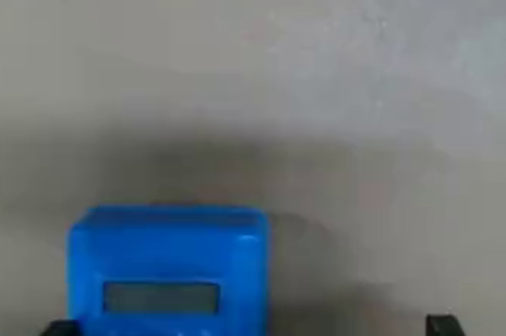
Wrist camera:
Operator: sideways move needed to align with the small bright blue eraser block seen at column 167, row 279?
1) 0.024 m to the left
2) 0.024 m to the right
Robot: 1
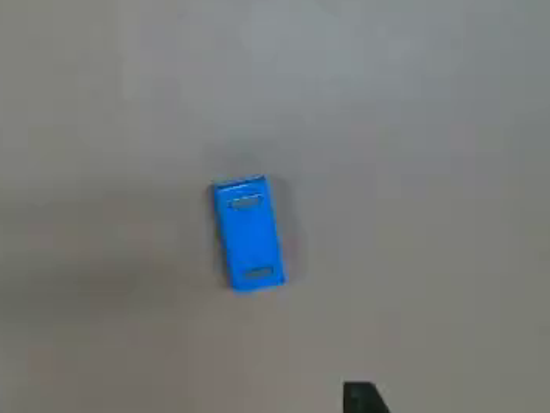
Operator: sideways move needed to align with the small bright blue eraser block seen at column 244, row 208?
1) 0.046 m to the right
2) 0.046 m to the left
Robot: 1
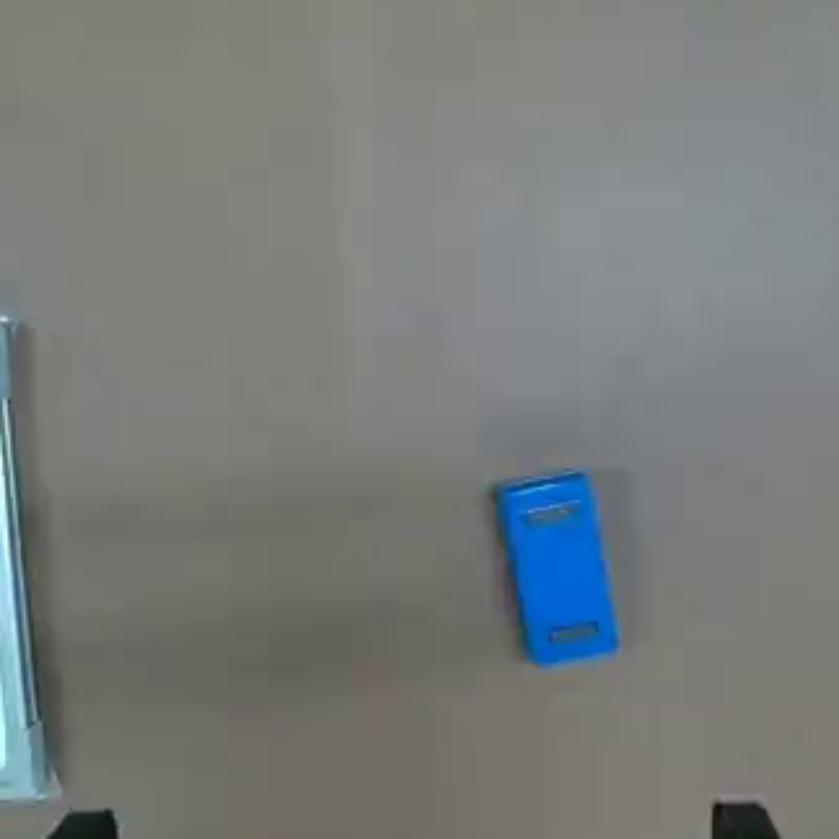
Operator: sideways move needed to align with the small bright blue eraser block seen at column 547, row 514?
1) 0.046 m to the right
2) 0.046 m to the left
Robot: 1
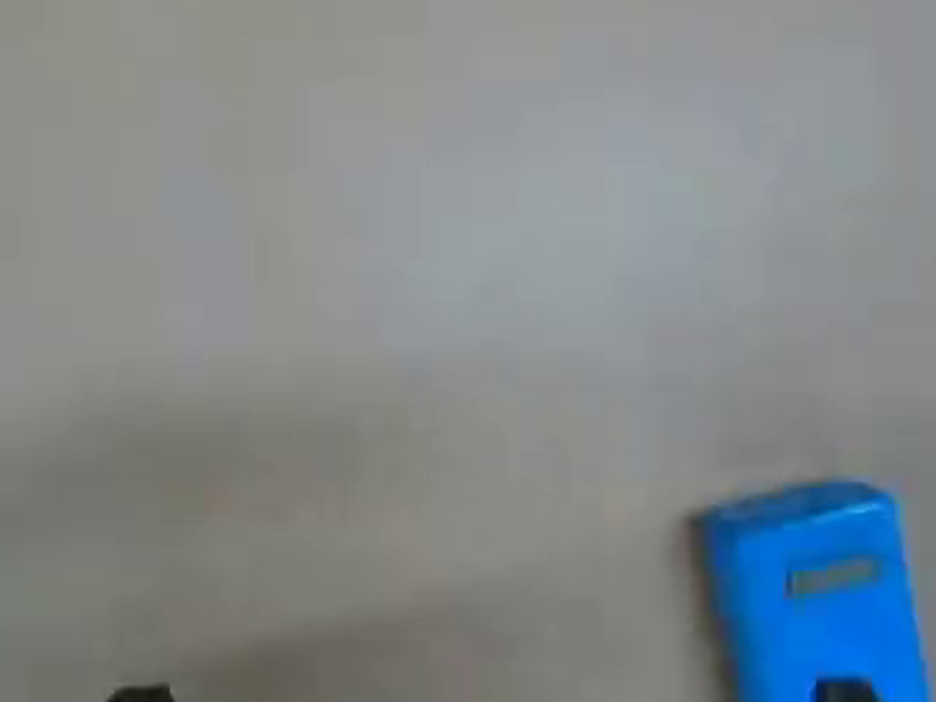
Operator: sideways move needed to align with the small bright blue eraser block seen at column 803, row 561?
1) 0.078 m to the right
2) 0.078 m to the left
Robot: 1
